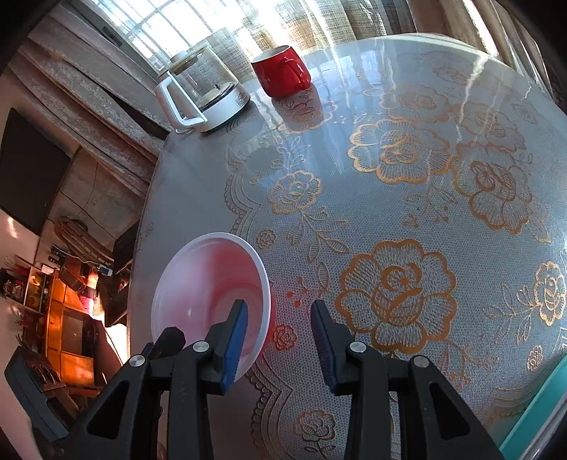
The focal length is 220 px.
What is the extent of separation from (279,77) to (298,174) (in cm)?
20.3

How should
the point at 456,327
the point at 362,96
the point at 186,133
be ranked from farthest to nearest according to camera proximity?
the point at 186,133 → the point at 362,96 → the point at 456,327

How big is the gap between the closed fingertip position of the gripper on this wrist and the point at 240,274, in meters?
0.060

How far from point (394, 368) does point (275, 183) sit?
0.207m

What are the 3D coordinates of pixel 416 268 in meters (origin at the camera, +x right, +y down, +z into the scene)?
(0.101, 0.017, 0.134)

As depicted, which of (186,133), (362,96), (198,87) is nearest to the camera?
(362,96)

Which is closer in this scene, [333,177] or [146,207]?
[333,177]

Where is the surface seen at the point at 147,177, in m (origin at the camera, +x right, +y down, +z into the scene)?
(-0.639, -0.330, 0.877)

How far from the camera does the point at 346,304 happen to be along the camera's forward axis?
0.485 feet

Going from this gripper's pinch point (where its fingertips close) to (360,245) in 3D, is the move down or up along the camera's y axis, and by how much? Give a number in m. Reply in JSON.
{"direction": "up", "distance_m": 0.037}

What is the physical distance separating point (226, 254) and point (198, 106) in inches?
12.80

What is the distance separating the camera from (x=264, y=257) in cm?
19.6

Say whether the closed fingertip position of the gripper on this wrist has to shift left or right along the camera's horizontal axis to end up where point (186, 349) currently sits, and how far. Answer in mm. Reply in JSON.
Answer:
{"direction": "left", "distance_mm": 38}

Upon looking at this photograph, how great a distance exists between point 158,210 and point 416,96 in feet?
1.459

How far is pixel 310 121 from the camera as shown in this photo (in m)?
0.255

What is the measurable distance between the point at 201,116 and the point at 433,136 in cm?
36.2

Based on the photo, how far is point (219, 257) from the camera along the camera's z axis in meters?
0.167

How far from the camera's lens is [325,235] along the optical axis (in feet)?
0.586

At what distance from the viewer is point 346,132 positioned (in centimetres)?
21.9

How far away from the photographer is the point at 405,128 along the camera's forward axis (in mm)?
186

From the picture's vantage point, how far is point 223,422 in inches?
5.58

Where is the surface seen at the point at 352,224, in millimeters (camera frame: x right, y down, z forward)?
(61, -17, 172)

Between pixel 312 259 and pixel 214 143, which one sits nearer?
pixel 312 259

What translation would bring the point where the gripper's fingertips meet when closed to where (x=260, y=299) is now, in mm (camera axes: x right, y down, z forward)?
(-16, 9, 49)

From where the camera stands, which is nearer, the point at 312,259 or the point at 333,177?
the point at 312,259

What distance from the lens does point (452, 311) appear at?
0.109 metres

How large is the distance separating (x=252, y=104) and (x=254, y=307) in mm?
373
